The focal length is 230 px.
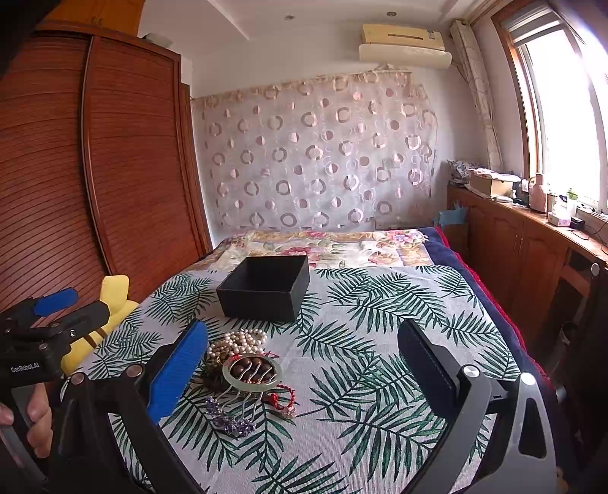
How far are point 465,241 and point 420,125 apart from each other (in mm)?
1107

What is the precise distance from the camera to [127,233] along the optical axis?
0.851 metres

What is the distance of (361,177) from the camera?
6.604 feet

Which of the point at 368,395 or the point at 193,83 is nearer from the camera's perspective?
the point at 368,395

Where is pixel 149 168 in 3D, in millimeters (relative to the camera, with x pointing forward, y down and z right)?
(959, -455, -798)

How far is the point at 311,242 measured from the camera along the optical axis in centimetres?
147.2

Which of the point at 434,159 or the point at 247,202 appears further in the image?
the point at 247,202

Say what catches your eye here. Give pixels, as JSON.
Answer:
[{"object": "red cord bracelet", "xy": [282, 397]}]

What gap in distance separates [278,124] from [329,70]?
0.733 m

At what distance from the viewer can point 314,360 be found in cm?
27.4

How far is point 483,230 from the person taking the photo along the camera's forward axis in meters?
1.342

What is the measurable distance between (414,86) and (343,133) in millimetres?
881

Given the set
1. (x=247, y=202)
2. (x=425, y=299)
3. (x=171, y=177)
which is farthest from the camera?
(x=247, y=202)

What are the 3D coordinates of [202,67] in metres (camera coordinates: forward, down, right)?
(1.726, -2.039, -1.086)

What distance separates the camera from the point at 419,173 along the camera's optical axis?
1.873 m

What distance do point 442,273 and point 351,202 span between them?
1.806 meters

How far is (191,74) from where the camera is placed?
5.772ft

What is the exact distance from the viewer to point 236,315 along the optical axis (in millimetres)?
369
